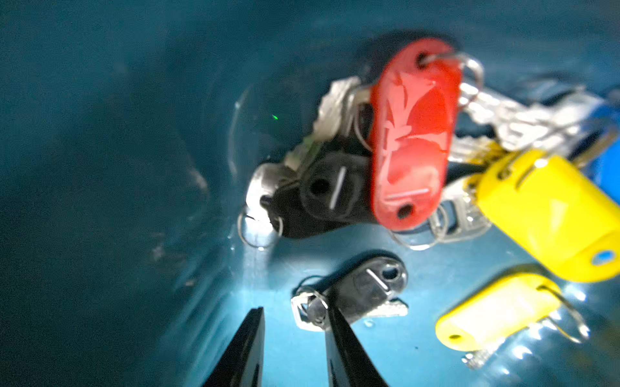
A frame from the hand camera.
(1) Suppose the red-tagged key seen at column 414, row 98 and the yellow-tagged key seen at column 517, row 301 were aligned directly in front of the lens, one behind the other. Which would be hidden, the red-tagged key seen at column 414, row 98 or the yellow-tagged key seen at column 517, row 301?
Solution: the yellow-tagged key
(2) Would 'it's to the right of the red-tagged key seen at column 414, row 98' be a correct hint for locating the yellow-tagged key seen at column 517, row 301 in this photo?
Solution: yes
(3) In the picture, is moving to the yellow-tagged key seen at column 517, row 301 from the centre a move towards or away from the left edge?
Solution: away from
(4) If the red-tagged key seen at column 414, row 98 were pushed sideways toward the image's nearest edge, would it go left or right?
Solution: right
